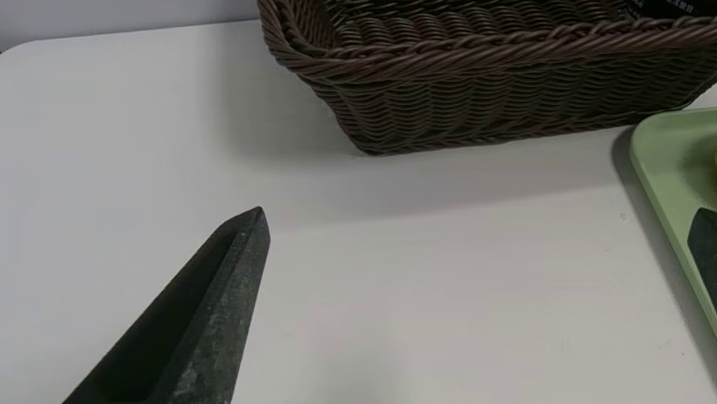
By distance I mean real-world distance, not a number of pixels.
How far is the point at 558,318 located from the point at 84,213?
0.279 meters

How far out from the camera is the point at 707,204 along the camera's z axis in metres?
0.308

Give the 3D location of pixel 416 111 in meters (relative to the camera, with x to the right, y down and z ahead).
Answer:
(0.033, -0.049, 0.313)

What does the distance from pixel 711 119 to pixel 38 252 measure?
41.5cm

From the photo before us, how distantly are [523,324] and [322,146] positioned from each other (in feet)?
0.561

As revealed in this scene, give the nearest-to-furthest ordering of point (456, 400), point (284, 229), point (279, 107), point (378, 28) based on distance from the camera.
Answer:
point (456, 400) < point (284, 229) < point (279, 107) < point (378, 28)

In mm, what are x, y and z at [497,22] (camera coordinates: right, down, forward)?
(105, -133, 420)

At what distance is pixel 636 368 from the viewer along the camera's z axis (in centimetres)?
25.6

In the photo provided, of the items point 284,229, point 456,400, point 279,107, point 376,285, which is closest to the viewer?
point 456,400

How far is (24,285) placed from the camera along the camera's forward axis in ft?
1.074

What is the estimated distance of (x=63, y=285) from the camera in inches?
12.78

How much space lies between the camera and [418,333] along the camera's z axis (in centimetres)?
28.2

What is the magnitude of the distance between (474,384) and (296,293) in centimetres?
10.5

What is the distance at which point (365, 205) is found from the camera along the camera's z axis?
1.105 ft

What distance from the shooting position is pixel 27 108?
1.376 feet

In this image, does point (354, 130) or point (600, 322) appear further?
point (354, 130)

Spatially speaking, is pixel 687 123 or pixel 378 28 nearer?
pixel 687 123

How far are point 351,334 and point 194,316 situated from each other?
205 millimetres

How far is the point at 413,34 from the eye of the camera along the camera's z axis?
1.365ft

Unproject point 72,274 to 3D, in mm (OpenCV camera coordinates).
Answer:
(-156, 41, 328)

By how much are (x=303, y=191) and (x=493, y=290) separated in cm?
12.9

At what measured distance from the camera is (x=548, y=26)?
413 mm

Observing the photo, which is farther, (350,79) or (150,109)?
(150,109)
